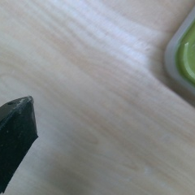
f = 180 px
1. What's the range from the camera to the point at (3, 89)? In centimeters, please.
Roughly 15.7 cm.
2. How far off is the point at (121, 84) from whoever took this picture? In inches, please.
Roughly 6.3 in.
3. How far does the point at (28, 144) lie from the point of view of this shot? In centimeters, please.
8.5 cm, roughly.
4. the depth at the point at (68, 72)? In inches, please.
6.2 in or so.
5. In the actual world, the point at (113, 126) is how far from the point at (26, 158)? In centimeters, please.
Around 8.6 cm.
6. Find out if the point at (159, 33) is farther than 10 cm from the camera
Yes
